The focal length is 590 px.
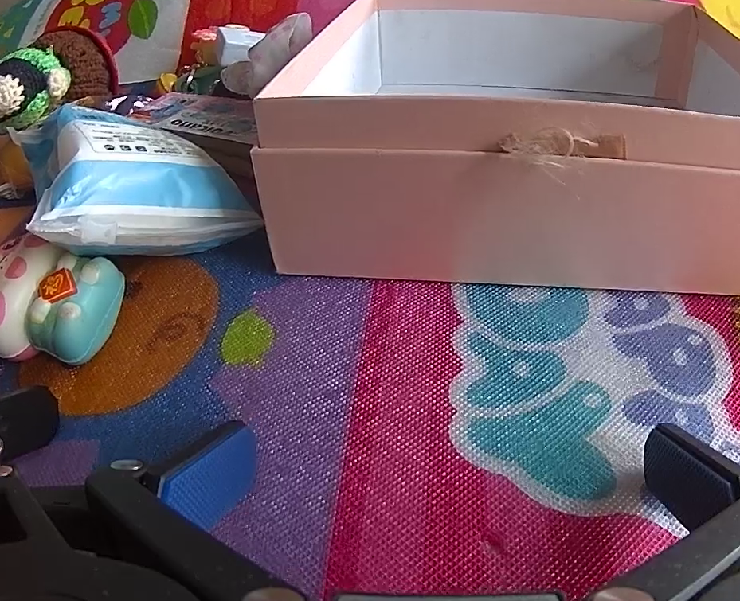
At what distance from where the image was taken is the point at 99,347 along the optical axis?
0.627 feet

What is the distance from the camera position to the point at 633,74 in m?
0.32

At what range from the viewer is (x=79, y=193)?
0.17 metres

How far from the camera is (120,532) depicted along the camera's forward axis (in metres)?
0.08

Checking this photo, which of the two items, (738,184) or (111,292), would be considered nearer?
(738,184)

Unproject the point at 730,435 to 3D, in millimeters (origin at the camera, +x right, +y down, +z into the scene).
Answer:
(102, 40, 145)

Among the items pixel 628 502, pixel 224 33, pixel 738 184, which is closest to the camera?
pixel 628 502

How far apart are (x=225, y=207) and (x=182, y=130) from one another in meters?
0.08

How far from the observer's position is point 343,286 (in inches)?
8.39

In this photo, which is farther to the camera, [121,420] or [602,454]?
[121,420]

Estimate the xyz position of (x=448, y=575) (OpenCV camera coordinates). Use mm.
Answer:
(17, 65, 128)

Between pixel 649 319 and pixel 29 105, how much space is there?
0.31 m

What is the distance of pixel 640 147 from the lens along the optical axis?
161 mm

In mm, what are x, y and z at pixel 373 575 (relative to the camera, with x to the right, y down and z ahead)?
(-1, 65, 129)

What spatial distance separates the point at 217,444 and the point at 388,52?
0.962ft

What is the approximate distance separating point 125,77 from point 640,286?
17.49 inches

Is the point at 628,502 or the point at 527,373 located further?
the point at 527,373

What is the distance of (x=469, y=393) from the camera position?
169 millimetres

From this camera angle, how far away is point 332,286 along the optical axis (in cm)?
21.4

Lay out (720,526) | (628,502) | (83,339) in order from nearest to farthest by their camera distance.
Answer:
(720,526), (628,502), (83,339)

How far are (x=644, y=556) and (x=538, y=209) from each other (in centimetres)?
10.9

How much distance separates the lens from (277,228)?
205mm

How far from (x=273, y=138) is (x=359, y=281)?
0.06 metres
